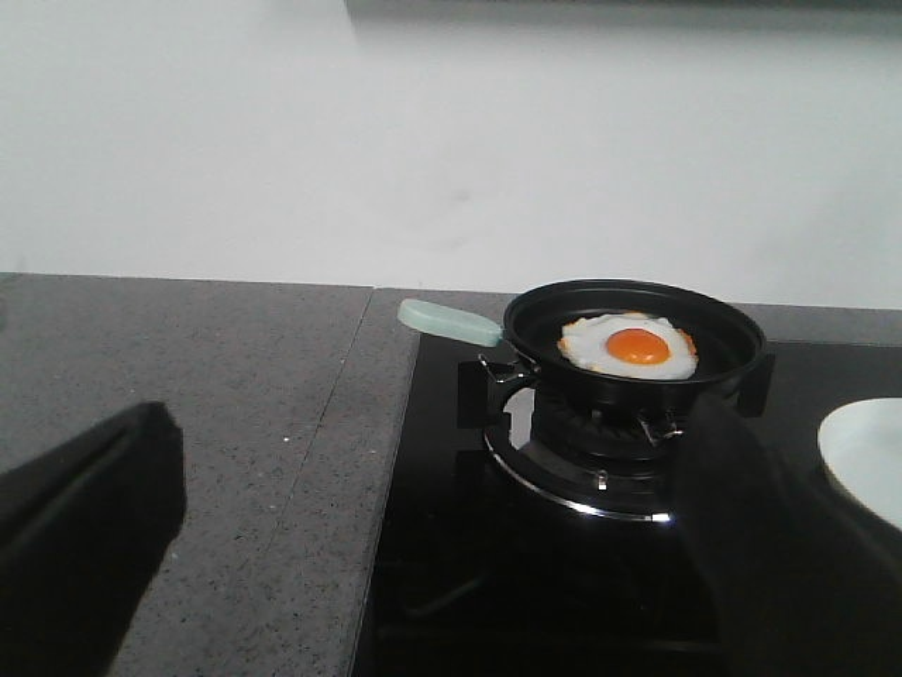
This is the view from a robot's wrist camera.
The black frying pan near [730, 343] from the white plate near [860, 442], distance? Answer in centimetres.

11.6 cm

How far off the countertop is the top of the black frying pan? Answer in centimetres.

11.8 cm

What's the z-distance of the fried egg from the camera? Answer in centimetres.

45.6 cm

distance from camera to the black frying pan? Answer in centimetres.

46.4 cm

